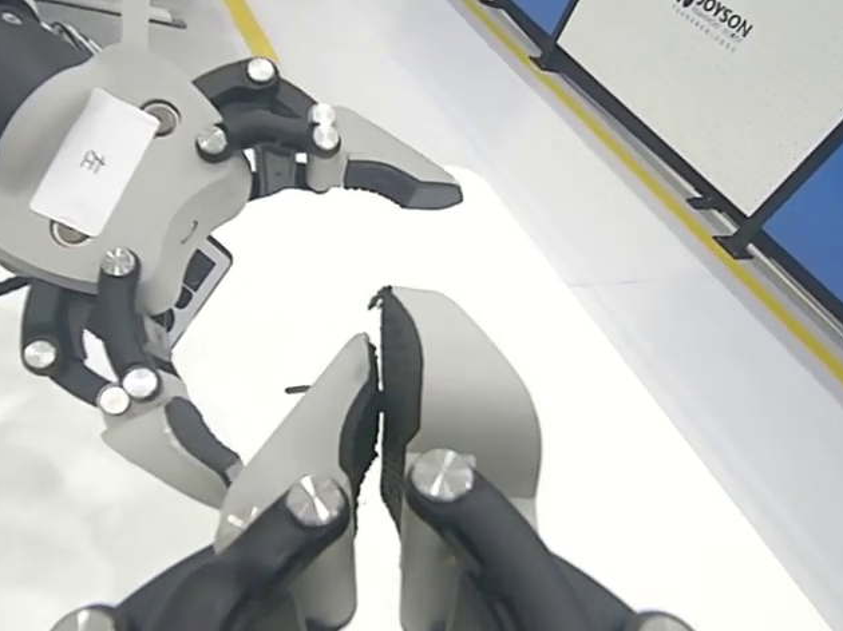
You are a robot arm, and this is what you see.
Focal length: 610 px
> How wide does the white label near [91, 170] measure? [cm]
roughly 2.4 centimetres
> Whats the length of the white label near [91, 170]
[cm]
My estimate is 4.3 centimetres.
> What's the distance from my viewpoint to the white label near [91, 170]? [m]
Its depth is about 0.185 metres.
